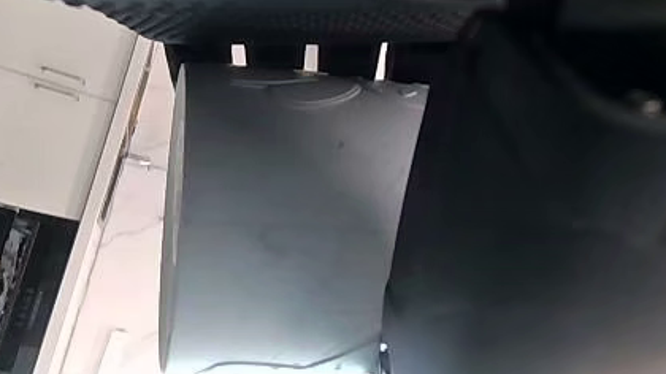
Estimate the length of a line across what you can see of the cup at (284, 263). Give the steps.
True size ≈ 5.6 cm
Edges: (275, 368), (303, 70)
Apparent size = sqrt((303 - 275)^2 + (368 - 70)^2) = 299 px
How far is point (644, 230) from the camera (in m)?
0.044
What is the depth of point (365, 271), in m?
0.079
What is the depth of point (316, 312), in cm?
8.0
